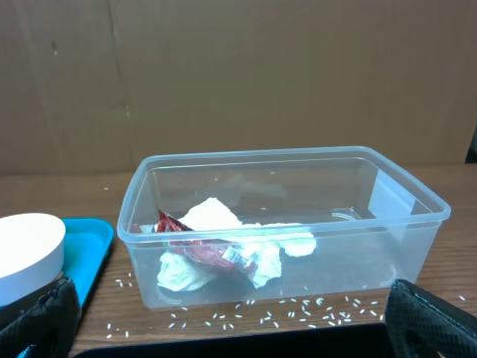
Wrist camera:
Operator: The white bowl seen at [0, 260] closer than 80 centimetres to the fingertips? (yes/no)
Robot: yes
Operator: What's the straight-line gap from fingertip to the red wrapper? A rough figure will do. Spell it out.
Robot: twenty centimetres
